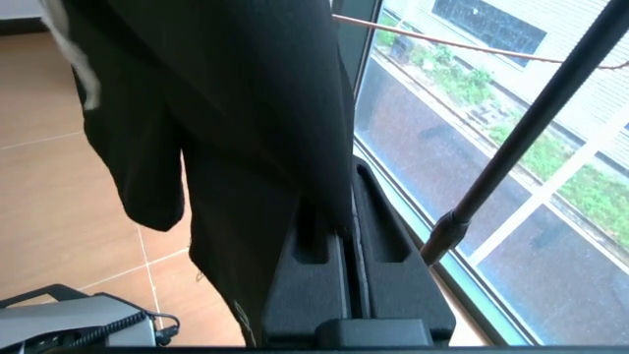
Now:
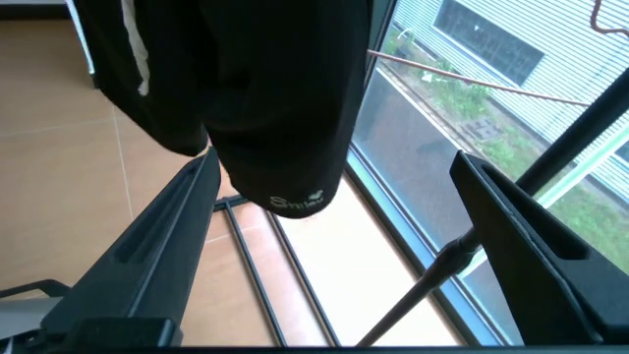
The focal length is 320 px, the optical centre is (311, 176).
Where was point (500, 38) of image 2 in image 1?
[500, 20]
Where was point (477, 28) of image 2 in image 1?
[476, 11]
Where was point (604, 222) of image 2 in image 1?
[619, 200]
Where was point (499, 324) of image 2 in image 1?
[514, 314]
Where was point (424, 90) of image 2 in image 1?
[425, 79]
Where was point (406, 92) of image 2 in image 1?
[407, 82]
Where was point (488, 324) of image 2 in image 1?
[503, 314]
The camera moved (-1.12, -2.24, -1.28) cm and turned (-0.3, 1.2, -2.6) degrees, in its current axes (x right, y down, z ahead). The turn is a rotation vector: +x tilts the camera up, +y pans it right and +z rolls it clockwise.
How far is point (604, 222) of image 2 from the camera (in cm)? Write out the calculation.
Match in image 1: (619, 200)
Lens distortion: too large to triangulate
Estimated depth ≈ 69.9 cm
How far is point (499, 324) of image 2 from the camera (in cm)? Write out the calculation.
Match in image 1: (514, 314)
Lens distortion: small
Corrected for the turn = (514, 314) rotated by (0.3, -1.2, 2.6) degrees = (498, 319)
Shift in y = 319 - 324 = -5 px, too small to triangulate
Estimated depth ≈ 100.5 cm
